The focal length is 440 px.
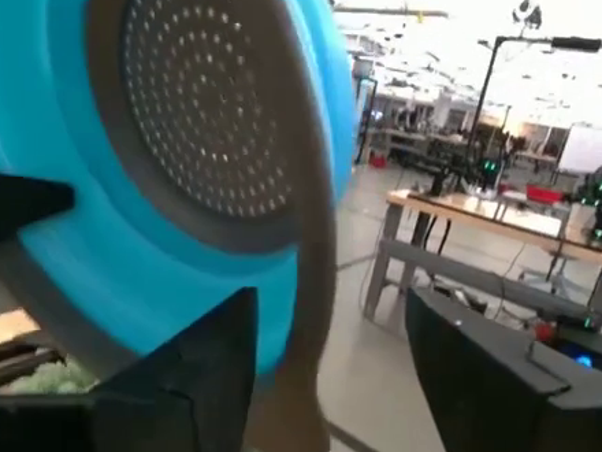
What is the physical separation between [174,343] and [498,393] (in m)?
0.05

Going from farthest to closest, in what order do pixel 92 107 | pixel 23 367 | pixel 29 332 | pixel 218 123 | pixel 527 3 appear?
pixel 527 3 > pixel 29 332 > pixel 23 367 > pixel 92 107 > pixel 218 123

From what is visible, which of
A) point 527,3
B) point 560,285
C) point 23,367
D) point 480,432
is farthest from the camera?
point 527,3

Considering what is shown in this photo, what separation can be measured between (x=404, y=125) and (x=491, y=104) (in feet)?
4.18

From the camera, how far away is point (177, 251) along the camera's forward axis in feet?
0.64

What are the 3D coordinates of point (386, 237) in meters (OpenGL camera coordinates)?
(0.537, -0.074, -2.814)

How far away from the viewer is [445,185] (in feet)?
10.17

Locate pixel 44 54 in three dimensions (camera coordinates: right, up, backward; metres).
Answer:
(-0.111, 0.074, -0.187)

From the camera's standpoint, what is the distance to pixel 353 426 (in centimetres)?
190.5

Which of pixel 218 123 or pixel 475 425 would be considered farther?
pixel 218 123

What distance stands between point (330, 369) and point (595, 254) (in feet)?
4.67

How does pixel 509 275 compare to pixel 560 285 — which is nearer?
pixel 560 285

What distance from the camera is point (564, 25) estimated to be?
4.30 m

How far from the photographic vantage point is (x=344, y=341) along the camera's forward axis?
2.58m

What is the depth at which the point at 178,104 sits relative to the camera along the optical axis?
0.18 metres

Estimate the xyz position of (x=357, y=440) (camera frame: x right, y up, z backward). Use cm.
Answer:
(23.4, -88.7, -182.8)

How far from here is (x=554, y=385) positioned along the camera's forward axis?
0.06m

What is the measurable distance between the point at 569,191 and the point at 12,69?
2.90 meters

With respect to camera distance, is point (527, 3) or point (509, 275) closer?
point (509, 275)

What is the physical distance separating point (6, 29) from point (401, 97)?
17.286 feet

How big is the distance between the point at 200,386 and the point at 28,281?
171 mm

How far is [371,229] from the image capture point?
4.97 m

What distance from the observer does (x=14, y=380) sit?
23.33 inches
